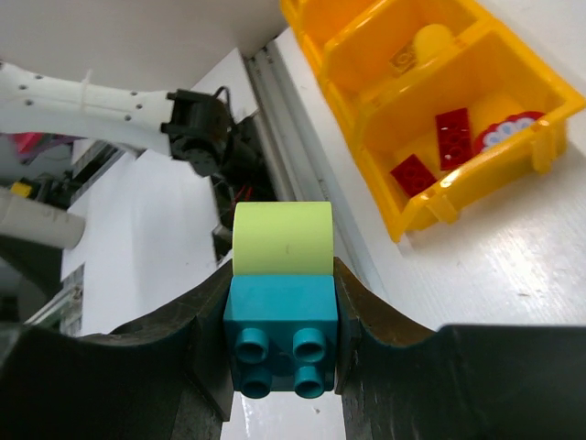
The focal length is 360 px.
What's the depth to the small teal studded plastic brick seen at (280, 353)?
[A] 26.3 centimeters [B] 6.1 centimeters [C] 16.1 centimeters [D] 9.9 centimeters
D
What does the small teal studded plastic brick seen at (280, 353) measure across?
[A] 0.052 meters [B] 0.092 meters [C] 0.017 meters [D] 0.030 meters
D
